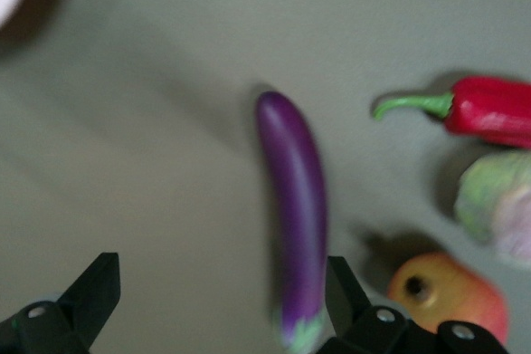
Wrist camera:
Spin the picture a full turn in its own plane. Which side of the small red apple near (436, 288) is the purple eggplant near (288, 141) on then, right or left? left
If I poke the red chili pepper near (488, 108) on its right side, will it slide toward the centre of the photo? yes
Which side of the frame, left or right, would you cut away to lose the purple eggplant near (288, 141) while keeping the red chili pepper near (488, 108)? left
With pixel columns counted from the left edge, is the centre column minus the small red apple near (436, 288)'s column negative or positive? negative
